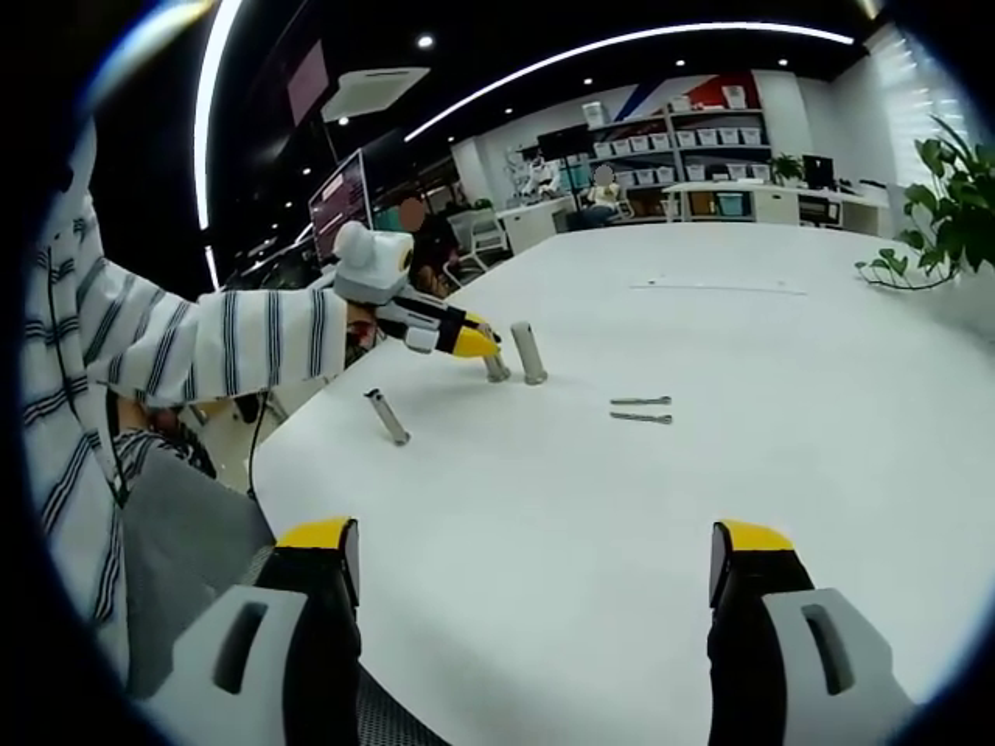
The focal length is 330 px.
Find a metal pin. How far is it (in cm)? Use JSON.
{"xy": [523, 334], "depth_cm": 31.6}
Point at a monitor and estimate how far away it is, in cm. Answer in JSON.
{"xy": [339, 202], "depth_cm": 63.0}
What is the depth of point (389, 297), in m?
0.298
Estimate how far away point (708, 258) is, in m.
0.531
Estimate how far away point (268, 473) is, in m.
0.346
